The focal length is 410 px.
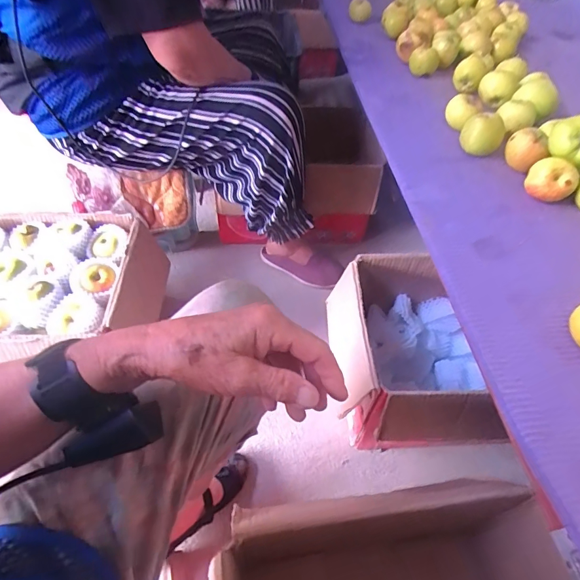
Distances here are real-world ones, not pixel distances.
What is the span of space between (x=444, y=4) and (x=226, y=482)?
1.139 m

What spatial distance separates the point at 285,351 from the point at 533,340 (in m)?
0.320

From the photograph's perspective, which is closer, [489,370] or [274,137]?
[489,370]

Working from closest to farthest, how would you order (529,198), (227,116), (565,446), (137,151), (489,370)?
(565,446) → (489,370) → (529,198) → (227,116) → (137,151)

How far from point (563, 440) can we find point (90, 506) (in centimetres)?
41.4

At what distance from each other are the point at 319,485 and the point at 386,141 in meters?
0.614

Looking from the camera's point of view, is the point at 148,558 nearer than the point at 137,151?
Yes

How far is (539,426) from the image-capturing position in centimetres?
38.8

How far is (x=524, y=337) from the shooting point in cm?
45.3

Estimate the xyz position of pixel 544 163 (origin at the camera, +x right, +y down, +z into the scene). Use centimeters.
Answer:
(35.2, -17.5, 57.0)

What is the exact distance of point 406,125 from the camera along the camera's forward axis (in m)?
0.725

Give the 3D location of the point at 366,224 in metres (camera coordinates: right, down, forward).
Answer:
(0.195, -0.167, 1.043)

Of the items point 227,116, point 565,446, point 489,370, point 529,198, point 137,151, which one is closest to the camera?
point 565,446

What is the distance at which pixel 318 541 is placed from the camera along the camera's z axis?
2.103ft

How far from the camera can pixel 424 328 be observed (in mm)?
825

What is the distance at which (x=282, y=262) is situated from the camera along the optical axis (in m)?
1.024

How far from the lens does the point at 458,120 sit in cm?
68.7

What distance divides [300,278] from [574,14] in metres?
1.033

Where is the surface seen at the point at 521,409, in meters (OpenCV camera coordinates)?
(0.224, 0.116, 0.398)

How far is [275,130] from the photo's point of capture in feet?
2.416

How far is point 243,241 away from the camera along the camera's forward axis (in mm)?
1081

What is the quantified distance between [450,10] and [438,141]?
0.497 metres
